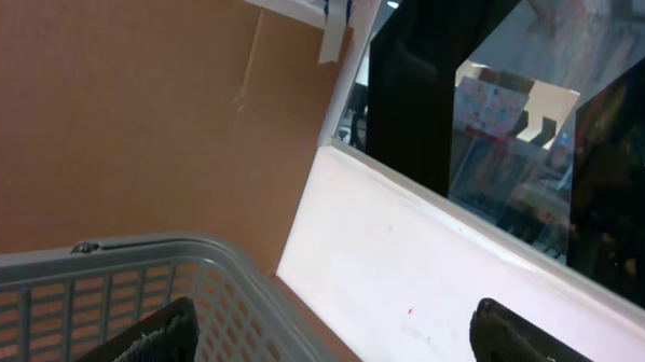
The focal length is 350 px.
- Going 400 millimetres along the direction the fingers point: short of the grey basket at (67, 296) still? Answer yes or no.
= No
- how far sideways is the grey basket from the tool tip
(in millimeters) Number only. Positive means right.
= -281
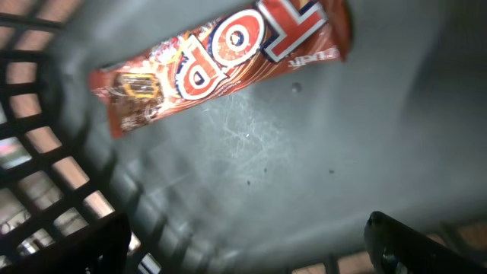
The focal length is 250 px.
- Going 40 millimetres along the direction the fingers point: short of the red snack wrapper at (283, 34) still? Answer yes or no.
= Yes
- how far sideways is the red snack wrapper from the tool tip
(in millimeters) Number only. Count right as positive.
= 21
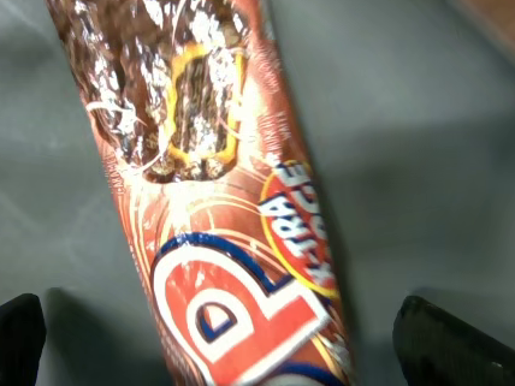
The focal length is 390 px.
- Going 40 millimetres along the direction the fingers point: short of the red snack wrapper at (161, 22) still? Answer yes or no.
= No
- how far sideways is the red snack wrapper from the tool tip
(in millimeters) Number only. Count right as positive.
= -11
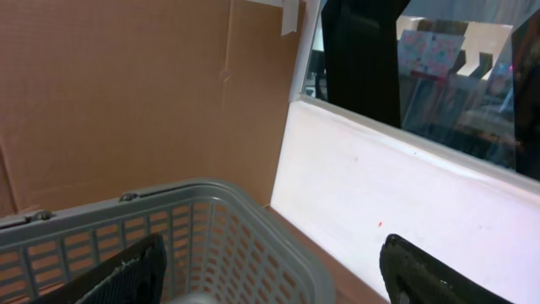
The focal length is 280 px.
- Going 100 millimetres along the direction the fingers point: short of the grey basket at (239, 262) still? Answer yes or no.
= Yes
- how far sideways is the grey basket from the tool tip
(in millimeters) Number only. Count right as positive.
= -54
